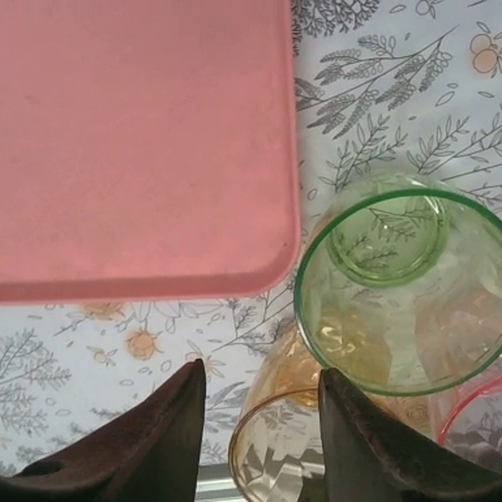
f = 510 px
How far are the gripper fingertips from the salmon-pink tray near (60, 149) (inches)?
around 7.3 inches

